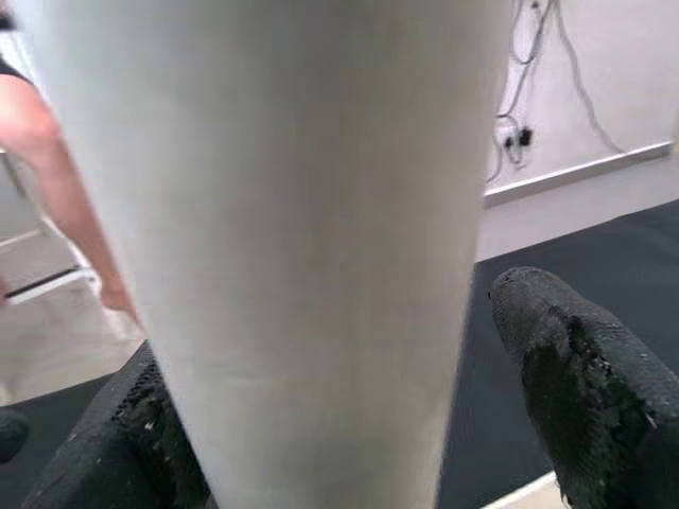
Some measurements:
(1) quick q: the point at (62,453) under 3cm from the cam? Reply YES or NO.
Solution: NO
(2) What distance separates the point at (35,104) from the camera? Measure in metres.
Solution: 0.819m, roughly.
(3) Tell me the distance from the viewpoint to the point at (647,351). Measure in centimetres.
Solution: Close to 6.5cm.
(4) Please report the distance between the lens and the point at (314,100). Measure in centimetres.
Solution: I'd estimate 4.0cm.
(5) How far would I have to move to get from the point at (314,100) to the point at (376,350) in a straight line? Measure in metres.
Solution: I'd say 0.031m.
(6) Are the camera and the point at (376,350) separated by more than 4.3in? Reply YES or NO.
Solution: NO
